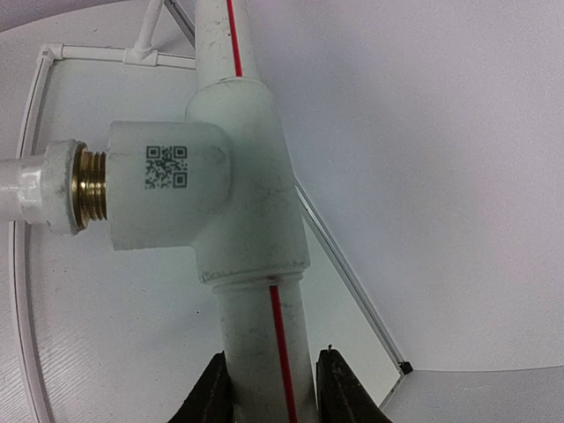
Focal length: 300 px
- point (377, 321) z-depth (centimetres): 62.4
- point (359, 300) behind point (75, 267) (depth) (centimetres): 24.6
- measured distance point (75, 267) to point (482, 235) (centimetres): 61.0
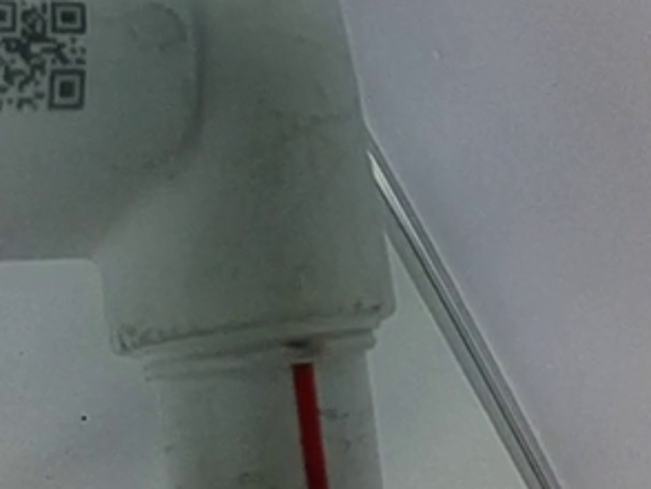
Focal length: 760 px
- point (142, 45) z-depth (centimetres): 7.3
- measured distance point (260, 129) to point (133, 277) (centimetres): 2.0
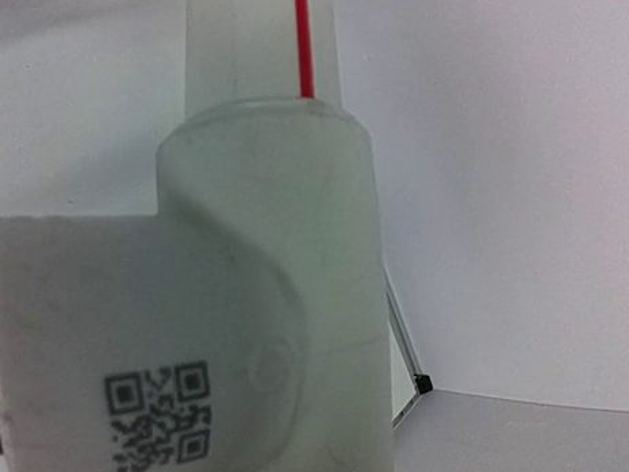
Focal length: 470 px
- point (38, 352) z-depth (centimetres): 4.1
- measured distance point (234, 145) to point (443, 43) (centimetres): 50.6
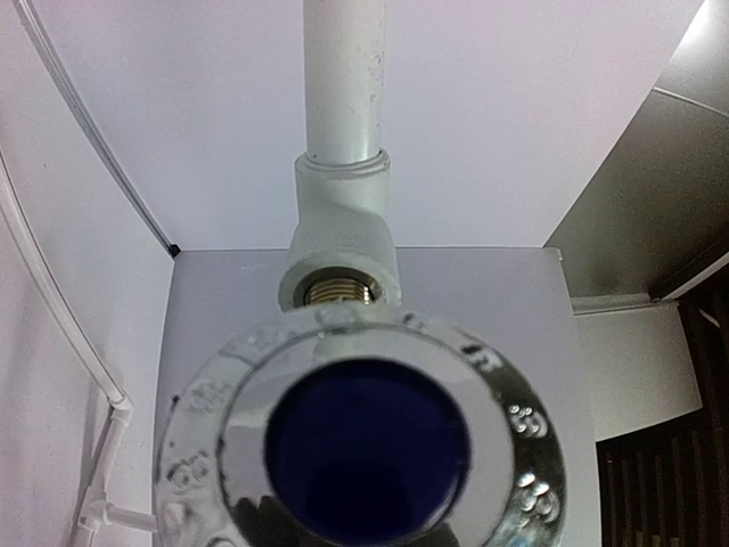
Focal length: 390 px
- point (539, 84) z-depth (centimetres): 50.4
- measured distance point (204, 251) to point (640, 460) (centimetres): 233.5
